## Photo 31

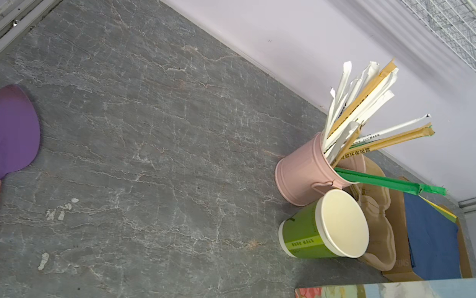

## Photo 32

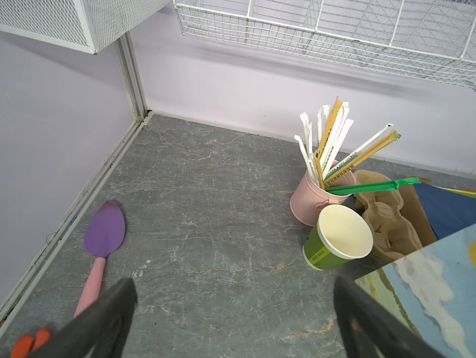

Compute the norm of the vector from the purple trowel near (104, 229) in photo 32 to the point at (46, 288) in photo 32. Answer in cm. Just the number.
11.6
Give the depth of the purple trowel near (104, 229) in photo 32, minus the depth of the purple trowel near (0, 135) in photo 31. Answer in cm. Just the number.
10.6
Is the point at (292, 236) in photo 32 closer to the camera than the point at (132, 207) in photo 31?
no
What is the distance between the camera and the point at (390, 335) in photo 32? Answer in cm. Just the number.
6.5
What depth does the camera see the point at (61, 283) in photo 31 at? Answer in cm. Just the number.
25.7
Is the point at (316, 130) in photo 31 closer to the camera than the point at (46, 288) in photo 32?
no
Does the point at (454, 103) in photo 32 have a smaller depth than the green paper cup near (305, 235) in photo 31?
no
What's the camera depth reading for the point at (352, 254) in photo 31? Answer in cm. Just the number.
33.9
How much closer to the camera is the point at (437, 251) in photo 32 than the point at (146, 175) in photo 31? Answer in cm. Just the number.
13.1
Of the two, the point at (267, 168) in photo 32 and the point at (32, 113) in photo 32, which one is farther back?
point at (267, 168) in photo 32
